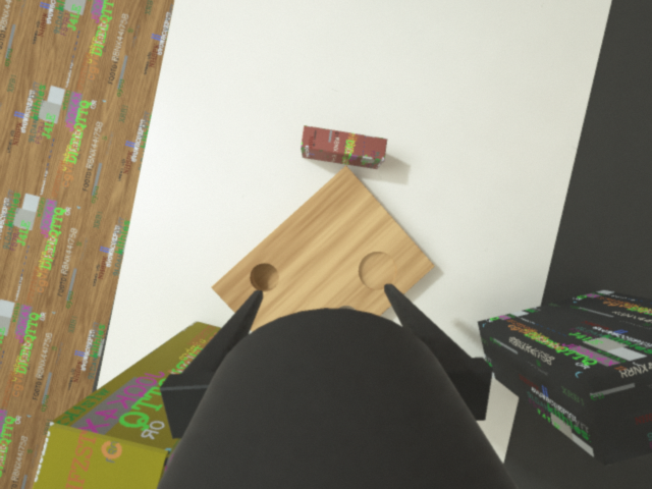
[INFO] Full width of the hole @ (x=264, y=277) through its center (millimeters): 22
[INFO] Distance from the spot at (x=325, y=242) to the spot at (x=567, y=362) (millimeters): 160
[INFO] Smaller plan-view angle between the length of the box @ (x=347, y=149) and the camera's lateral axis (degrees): 8
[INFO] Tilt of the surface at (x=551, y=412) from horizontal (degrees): 90
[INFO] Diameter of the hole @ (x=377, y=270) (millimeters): 30
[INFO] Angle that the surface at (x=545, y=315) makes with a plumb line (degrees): 0
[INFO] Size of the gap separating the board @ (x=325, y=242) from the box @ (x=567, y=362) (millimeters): 64
